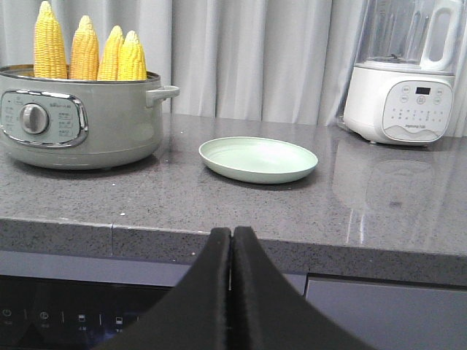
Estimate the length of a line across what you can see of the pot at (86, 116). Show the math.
Actual size ~ 12.4 cm
Opposite edges: (84, 168), (89, 81)
Size in pixels = sqrt((89 - 84)**2 + (168 - 81)**2) = 87 px
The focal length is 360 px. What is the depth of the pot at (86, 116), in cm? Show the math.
Distance from the camera = focal length * actual size / size in pixels = 360 * 12.4 / 87 = 51.3 cm
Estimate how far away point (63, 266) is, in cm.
43.7
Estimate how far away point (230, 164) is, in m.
0.61
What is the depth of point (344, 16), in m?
0.93
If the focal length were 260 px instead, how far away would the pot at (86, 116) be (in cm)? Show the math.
Distance from the camera = focal length * actual size / size in pixels = 260 * 12.4 / 87 = 37.1 cm
